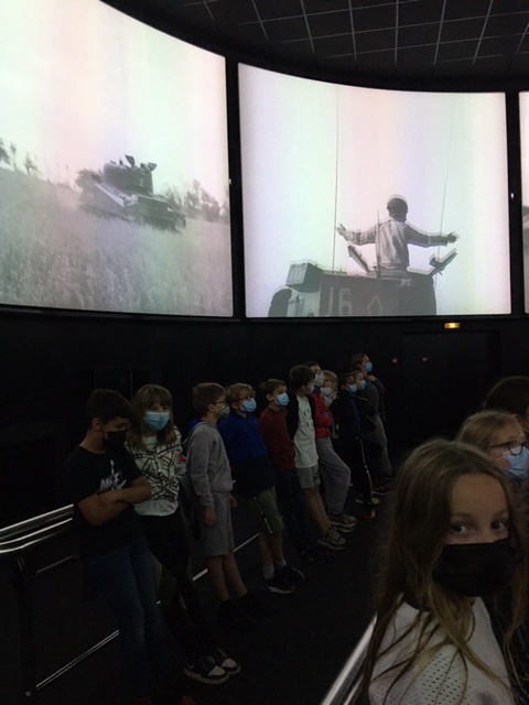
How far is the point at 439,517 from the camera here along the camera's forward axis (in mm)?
1210

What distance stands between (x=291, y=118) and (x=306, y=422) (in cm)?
571

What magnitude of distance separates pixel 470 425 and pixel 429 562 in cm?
141

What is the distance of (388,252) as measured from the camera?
10039 mm

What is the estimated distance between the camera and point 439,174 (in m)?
10.2

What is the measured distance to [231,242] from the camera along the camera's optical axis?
28.6 feet

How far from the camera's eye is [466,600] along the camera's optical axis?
1229 mm

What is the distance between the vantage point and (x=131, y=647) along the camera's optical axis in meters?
2.86

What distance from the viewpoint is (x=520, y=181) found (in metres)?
10.3

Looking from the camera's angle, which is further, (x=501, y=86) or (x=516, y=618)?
(x=501, y=86)

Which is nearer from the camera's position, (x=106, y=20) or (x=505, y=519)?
(x=505, y=519)

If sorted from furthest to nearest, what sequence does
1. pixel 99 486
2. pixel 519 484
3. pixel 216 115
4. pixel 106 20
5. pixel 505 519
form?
pixel 216 115
pixel 106 20
pixel 99 486
pixel 519 484
pixel 505 519

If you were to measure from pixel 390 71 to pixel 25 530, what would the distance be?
31.6 feet

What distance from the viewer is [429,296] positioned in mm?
10289

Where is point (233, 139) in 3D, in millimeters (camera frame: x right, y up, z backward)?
(-455, 3091, -8703)

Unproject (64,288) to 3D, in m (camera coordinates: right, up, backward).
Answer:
(-2.08, 0.67, -6.26)

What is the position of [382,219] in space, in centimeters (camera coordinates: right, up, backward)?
(198, 222, -1002)

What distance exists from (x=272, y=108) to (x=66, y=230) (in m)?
4.40

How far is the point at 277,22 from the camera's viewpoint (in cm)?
848

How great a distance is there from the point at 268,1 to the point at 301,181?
2487 millimetres

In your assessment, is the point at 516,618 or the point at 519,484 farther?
the point at 519,484

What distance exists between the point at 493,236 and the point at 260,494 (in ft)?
25.3

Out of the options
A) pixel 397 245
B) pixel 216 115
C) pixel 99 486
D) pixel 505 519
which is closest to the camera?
pixel 505 519
